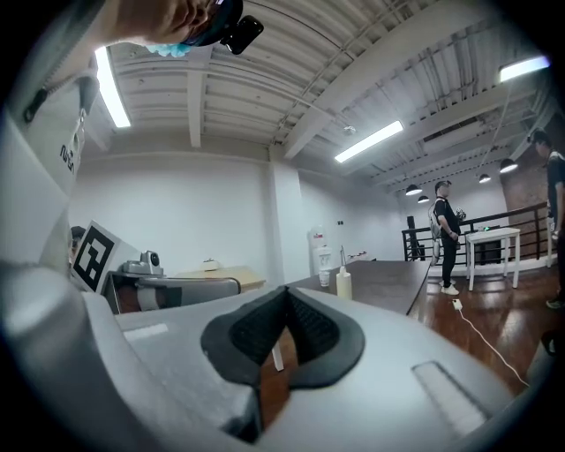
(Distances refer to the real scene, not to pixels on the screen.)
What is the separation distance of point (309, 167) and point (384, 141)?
1.783m

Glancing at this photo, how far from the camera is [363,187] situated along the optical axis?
12.884ft

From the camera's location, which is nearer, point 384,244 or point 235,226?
point 235,226

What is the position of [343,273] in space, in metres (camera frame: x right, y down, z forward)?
(0.223, 0.199, 0.477)

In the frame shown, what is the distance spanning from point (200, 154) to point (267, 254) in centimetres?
200.5

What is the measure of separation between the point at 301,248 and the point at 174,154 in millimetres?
2629

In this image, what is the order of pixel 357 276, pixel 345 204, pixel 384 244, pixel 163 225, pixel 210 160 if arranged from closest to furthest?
pixel 357 276
pixel 163 225
pixel 210 160
pixel 345 204
pixel 384 244

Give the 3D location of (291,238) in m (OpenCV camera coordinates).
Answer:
(0.083, 0.271, 2.172)

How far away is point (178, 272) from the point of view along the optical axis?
151.6cm

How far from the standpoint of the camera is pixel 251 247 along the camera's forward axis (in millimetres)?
2084

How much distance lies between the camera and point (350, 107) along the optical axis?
60.62 inches

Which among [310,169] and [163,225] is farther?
[310,169]

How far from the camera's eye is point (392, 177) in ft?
11.574

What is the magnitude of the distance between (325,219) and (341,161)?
1295 millimetres

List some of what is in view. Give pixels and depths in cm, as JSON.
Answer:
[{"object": "travel cup", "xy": [344, 283], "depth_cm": 46.0}]

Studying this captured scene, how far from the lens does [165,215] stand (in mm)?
1531

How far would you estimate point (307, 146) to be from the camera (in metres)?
2.570

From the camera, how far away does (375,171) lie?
3751 mm
